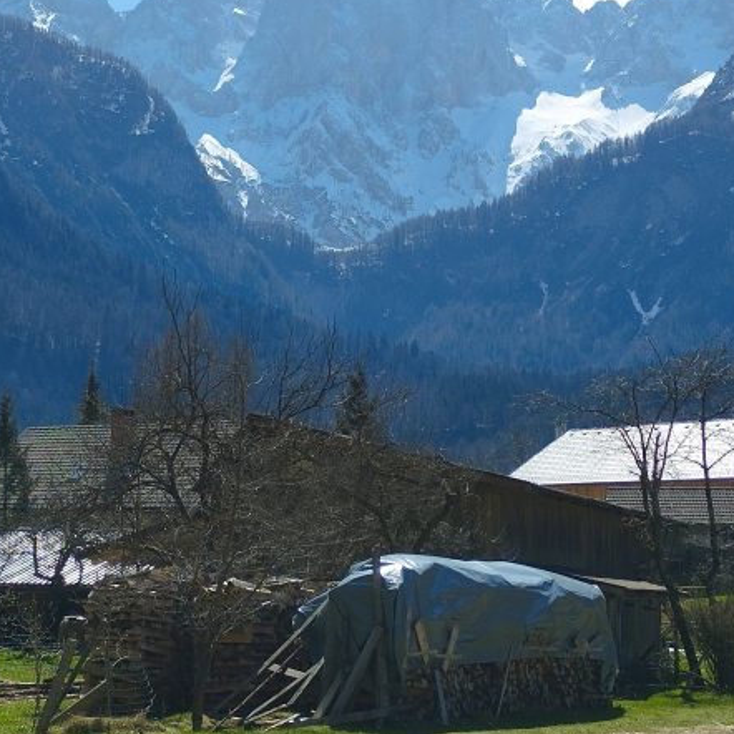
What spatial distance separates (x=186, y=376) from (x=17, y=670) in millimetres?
6972

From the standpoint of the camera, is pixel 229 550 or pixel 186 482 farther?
pixel 186 482

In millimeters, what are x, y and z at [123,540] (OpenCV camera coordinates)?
(-4345, 3106, 26118)

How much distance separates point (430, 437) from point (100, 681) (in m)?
25.1

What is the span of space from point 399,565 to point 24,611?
37.6 feet

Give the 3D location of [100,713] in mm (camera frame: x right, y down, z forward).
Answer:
(-3827, 4980, 20961)

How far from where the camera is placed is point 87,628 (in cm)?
2083

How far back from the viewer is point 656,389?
47.9m

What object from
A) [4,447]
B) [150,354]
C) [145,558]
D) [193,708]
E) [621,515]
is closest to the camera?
[193,708]

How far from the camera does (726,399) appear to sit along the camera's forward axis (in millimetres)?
53595

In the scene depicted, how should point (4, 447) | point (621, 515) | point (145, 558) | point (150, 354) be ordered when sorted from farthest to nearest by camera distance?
point (4, 447)
point (621, 515)
point (150, 354)
point (145, 558)

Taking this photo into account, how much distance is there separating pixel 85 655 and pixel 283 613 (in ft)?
12.8

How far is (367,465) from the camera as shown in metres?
30.8

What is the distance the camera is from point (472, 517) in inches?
1460

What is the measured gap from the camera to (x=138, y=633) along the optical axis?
21.5 metres

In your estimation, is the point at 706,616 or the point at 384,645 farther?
the point at 706,616

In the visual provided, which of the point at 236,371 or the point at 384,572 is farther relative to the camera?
the point at 236,371

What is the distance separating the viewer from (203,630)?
68.5 ft

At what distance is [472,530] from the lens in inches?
1391

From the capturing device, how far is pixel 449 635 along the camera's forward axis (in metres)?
22.2

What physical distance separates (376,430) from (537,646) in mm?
12007

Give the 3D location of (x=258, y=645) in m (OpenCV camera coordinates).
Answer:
(-1.67, 4.25, 22.51)

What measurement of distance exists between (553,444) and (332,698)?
4637 centimetres
